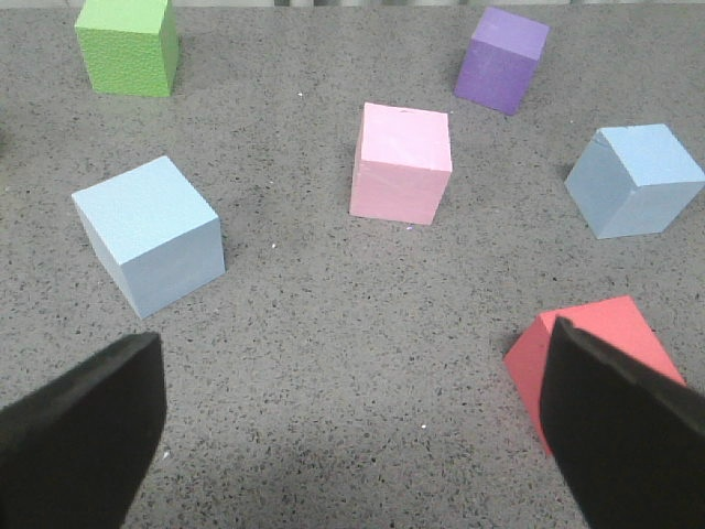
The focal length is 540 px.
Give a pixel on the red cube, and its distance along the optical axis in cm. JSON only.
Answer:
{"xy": [611, 326], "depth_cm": 30.5}

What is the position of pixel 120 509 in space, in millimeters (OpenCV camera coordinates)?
(-35, 41, 83)

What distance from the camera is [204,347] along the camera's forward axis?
329 mm

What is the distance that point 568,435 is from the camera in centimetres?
9.0

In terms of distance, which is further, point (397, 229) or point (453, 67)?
point (453, 67)

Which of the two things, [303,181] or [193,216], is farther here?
[303,181]

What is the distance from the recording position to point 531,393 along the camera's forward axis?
32.3cm

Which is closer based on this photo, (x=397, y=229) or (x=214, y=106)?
(x=397, y=229)

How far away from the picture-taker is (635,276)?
0.405 metres

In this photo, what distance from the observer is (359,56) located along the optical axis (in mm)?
527

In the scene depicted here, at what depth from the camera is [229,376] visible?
1.048 feet

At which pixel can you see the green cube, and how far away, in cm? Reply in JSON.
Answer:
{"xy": [127, 43], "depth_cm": 41.4}

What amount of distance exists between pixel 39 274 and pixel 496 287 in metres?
0.302

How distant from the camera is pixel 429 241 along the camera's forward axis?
1.310 ft

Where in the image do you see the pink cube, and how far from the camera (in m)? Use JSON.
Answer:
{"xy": [401, 163], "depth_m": 0.360}

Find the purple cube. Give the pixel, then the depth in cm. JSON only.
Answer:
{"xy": [502, 60], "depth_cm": 46.4}

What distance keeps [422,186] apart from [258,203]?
0.400ft

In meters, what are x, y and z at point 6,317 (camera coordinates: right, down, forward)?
(-0.207, 0.046, 0.324)

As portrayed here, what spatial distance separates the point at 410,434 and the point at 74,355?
0.200 meters

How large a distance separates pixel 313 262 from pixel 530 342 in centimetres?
15.0

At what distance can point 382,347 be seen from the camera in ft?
1.124
